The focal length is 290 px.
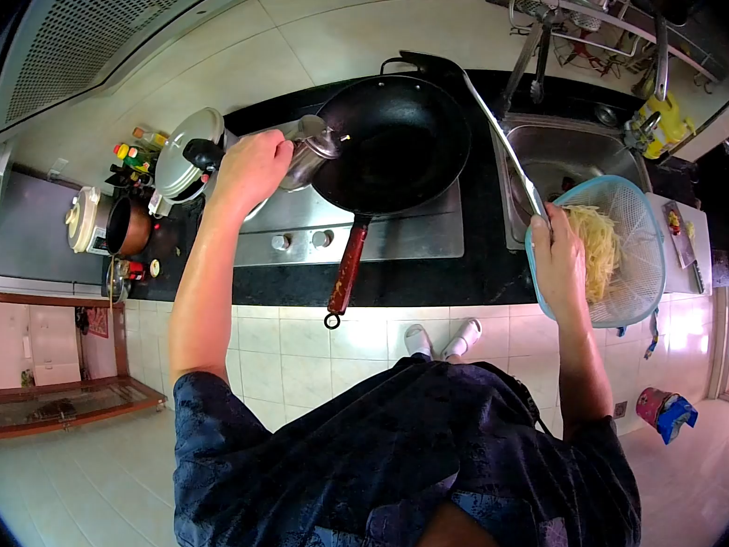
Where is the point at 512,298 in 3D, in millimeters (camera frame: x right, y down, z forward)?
(331, 56, 578)

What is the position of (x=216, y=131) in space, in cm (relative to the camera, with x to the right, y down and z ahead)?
(-33.4, -32.1, 52.6)

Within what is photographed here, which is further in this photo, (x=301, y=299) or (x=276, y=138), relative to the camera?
(x=301, y=299)

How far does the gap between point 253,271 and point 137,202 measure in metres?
0.707

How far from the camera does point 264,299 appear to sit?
0.711 m

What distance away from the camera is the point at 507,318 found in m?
1.196

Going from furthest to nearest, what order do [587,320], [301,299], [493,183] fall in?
1. [301,299]
2. [493,183]
3. [587,320]

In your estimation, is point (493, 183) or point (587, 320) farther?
point (493, 183)

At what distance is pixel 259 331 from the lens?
5.029ft

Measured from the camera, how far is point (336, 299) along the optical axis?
0.467 meters

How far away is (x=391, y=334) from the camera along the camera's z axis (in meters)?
1.409

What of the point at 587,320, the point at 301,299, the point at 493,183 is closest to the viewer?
the point at 587,320

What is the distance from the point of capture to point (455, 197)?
24.40 inches

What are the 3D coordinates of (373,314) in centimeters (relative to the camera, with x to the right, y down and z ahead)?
(4.7, 21.1, 147.6)

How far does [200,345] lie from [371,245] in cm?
45.2

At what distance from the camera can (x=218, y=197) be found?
284mm

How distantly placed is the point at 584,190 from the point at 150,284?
1356mm

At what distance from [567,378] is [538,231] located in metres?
0.214

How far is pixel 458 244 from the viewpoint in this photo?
1.988ft

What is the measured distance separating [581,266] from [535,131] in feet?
1.870

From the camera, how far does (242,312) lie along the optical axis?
5.154ft

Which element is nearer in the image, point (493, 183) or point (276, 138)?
point (276, 138)

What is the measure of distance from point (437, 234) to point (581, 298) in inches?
14.98
